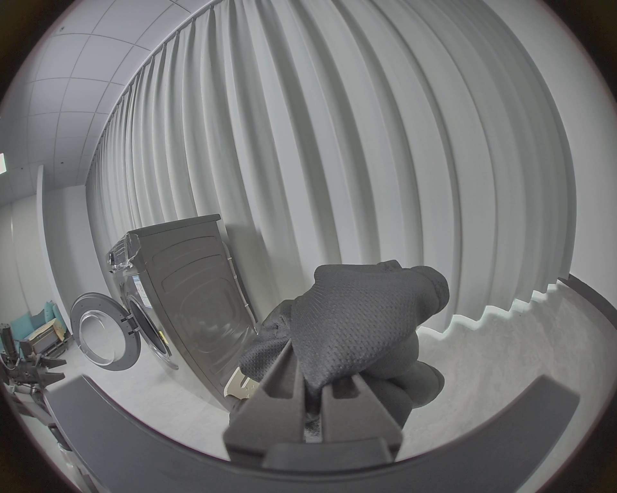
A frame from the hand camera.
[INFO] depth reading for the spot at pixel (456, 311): 70 cm
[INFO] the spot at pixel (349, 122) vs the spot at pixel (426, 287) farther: the spot at pixel (349, 122)
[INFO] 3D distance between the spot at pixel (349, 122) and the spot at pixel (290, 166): 34 cm
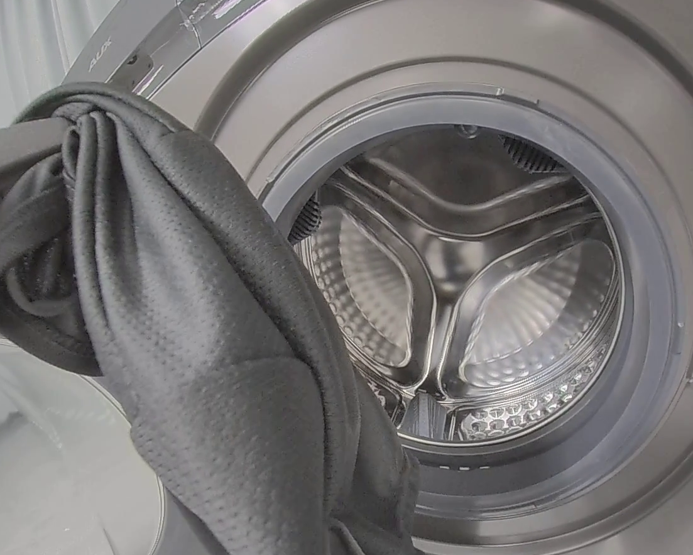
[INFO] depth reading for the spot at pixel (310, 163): 21 cm
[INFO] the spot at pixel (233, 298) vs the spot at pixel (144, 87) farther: the spot at pixel (144, 87)
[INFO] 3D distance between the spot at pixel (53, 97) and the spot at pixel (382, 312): 52 cm
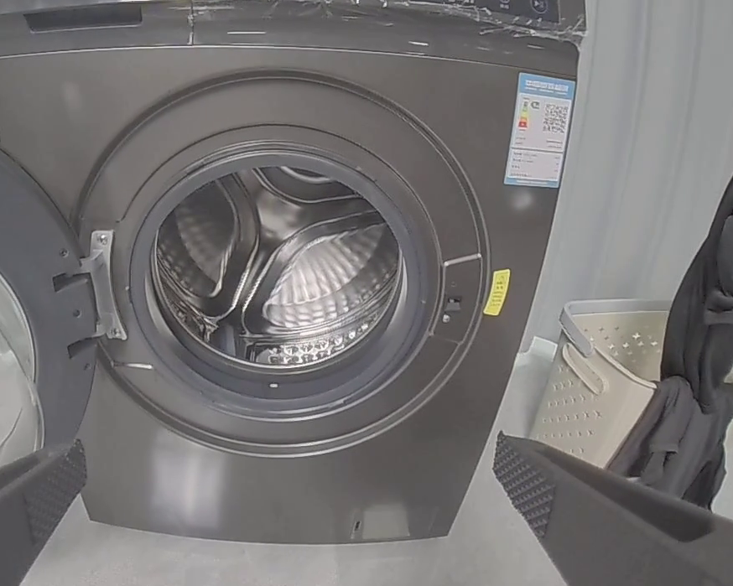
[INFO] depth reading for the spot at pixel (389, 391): 55 cm
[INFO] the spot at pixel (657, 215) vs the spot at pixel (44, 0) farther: the spot at pixel (657, 215)
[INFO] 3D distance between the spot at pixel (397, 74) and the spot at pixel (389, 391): 37 cm
